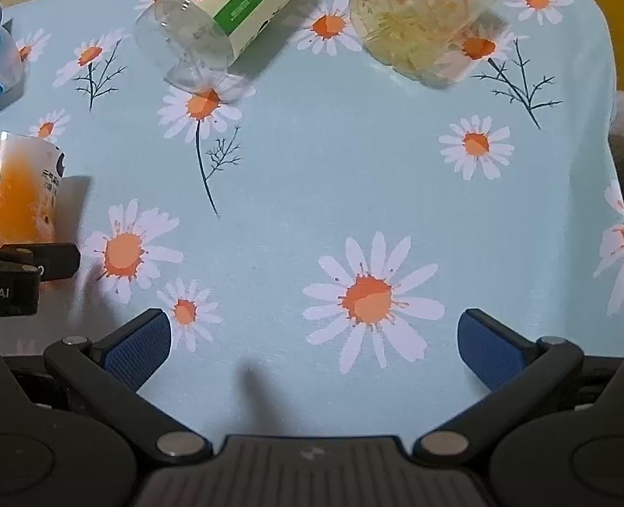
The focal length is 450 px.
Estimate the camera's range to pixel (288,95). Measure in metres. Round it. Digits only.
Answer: 0.25
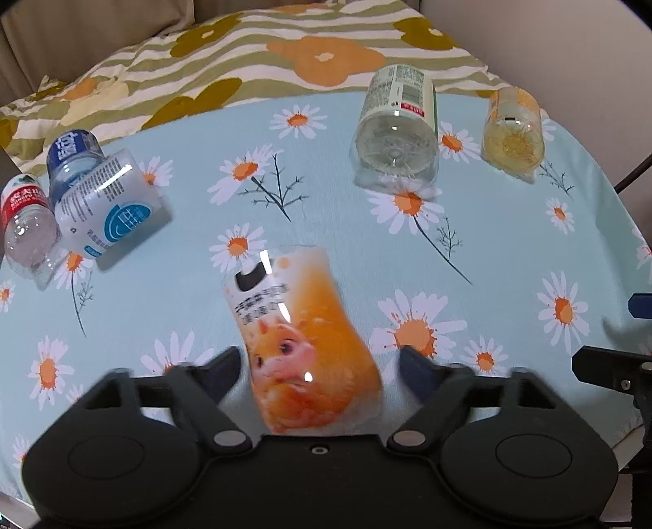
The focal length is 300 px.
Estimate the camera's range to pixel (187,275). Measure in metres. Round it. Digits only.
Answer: 0.19
